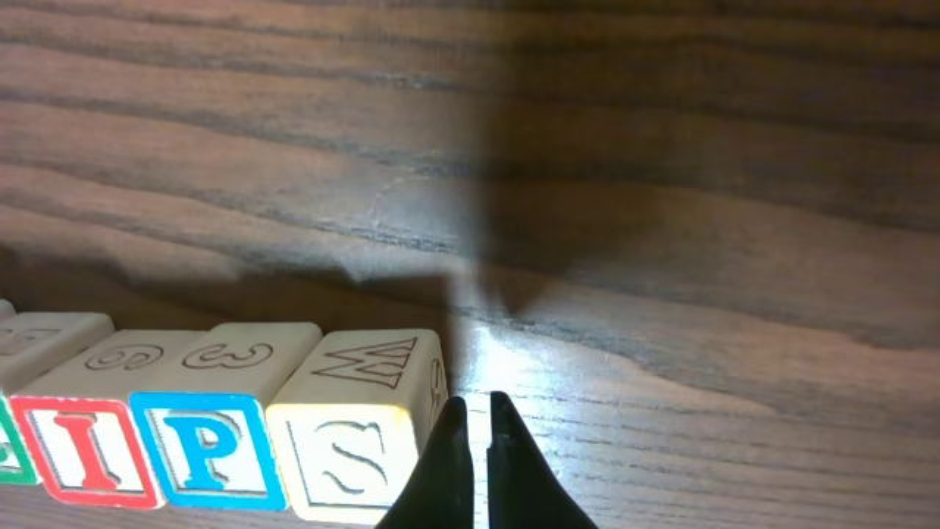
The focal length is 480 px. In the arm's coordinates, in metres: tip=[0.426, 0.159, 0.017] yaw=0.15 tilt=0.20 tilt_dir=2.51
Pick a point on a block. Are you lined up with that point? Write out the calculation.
Block: at (354, 410)
Going straight down, the gripper lands at: (479, 374)
Error right in the image ≈ -0.020 m
Error up in the image ≈ 0.008 m (measured in the arm's xy plane; from this camera angle, the point appears below the landing spot)
Image right, in the arm's axes = (cos(yaw), sin(yaw)) = (cos(0.15), sin(0.15)) = (0.989, 0.149)
Image up, in the arm's axes = (-sin(yaw), cos(yaw)) = (-0.149, 0.989)
Move = error right × image right + error up × image up = -0.020 × (0.989, 0.149) + 0.008 × (-0.149, 0.989) = (-0.021, 0.005) m
Target = tip + move = (0.426, 0.159) + (-0.021, 0.005) = (0.405, 0.164) m
Distance to move = √((-0.021)² + 0.005²) = 0.022 m
Lined up (within 0.02 m)? 0.022 ≥ 0.02, so no
